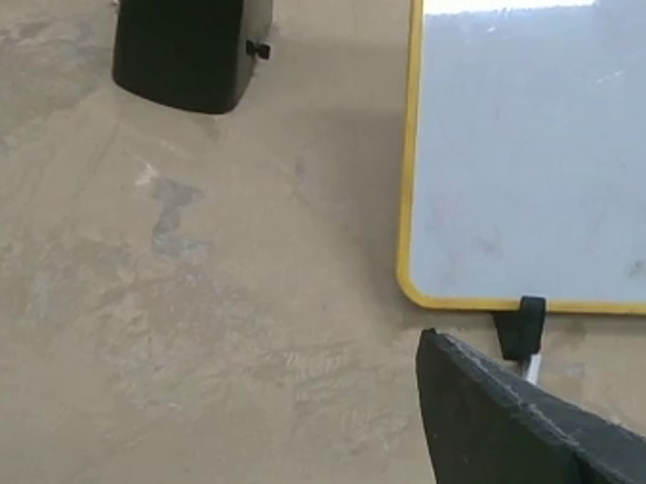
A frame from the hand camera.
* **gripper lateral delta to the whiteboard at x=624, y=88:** Right by 221 millimetres.
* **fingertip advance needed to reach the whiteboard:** 245 millimetres.
